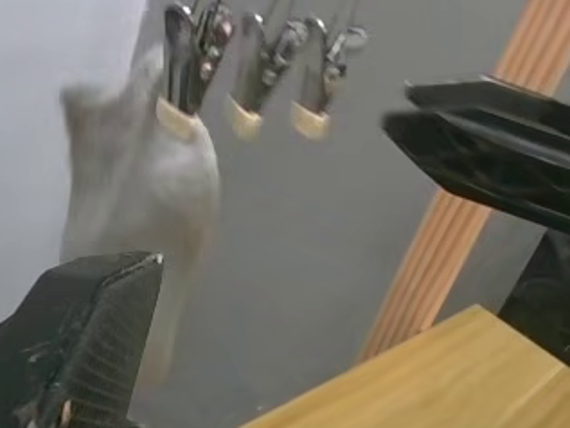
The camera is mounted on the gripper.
Report the depth value at pixel column 470, row 389.
0.472 m

How far would I have to move to get from pixel column 446, row 146 to pixel column 525, row 142 in a straight line?
0.024 m

If I drew a straight line from pixel column 470, row 389 to pixel column 412, row 414, how long would it be?
0.072 m

In terms of distance from the camera, does pixel column 536, row 9 exceed pixel column 446, row 146?
Yep

